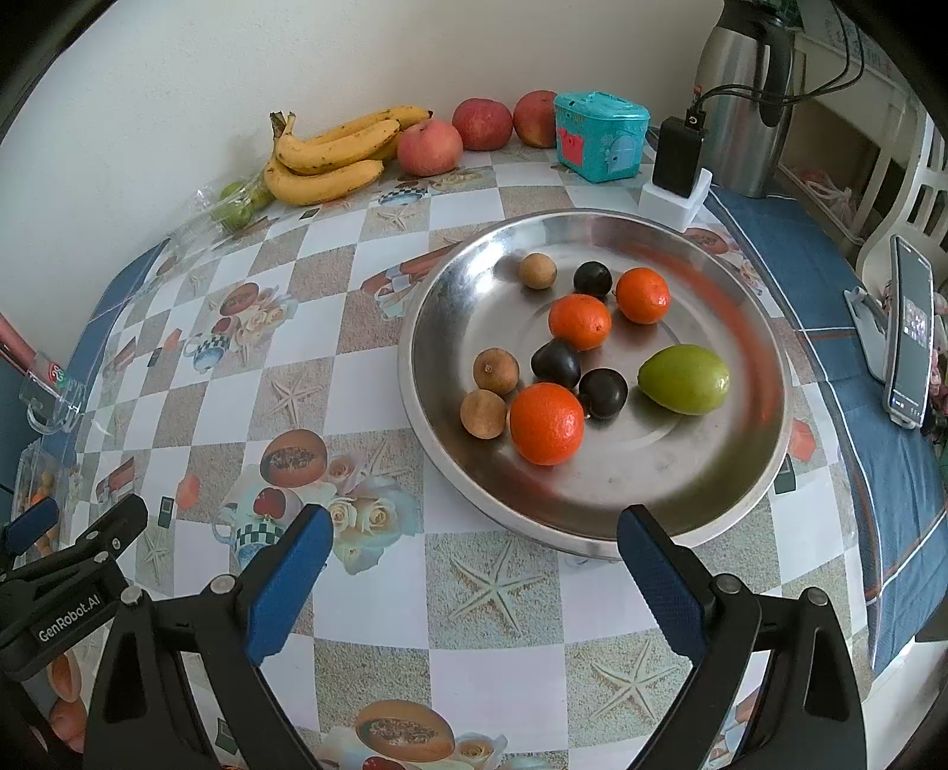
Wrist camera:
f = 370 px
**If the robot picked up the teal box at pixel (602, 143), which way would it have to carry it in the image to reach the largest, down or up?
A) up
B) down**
B

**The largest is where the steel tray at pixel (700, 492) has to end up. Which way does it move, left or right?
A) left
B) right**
A

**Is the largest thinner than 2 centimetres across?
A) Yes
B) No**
B

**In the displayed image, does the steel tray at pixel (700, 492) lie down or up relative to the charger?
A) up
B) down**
B

